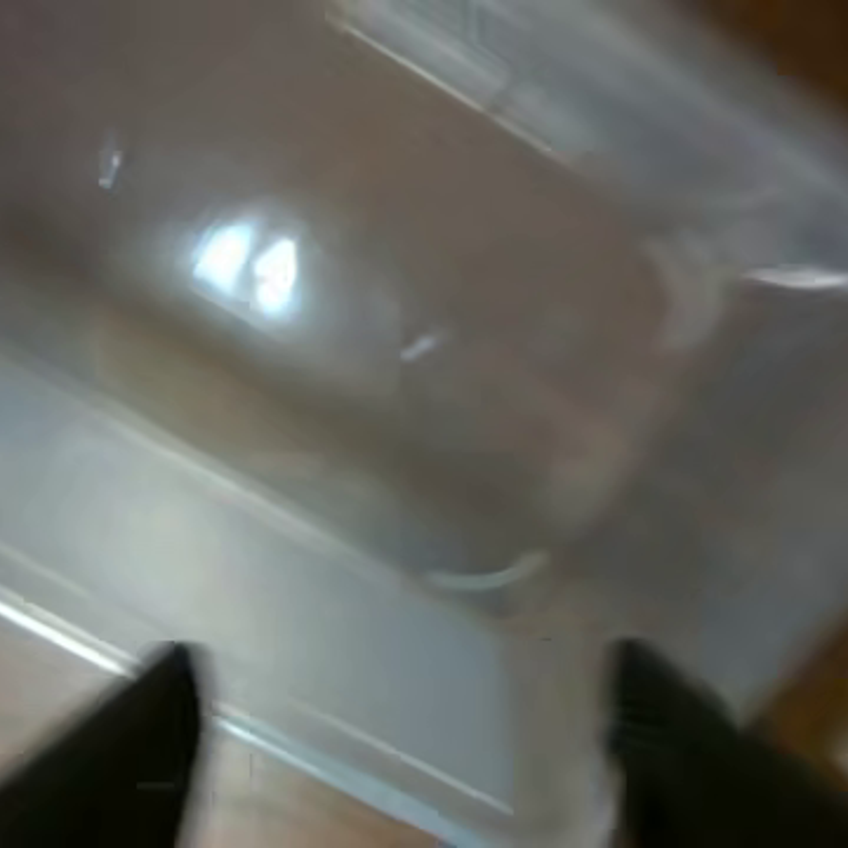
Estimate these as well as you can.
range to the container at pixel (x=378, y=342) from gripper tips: 186 millimetres
